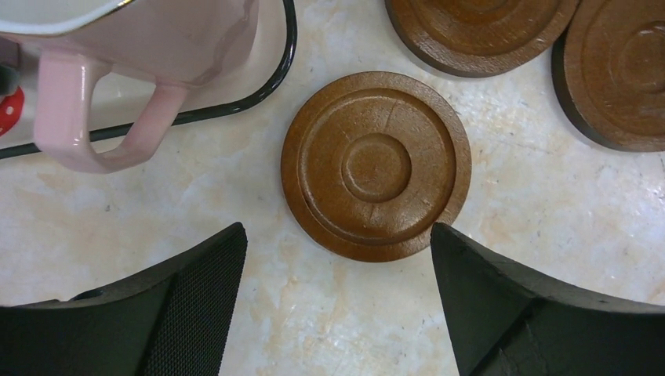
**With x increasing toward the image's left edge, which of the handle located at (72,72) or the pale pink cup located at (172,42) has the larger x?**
The handle

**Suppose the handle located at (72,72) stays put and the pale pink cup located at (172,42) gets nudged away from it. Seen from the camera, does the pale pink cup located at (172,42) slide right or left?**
Right

